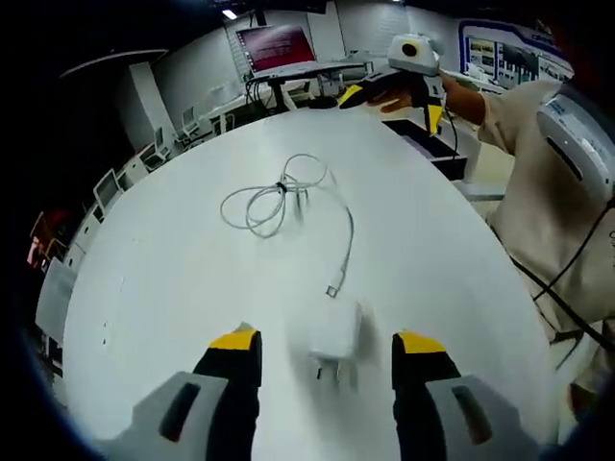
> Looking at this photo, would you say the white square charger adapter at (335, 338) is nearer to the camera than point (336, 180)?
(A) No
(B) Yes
B
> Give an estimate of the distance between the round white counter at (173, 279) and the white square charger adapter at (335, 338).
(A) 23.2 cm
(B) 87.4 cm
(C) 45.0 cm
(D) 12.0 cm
A
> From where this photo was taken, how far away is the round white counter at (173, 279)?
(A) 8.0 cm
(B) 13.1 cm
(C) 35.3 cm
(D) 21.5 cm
D
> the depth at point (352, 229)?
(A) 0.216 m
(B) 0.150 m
A
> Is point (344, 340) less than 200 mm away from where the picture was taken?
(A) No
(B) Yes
B
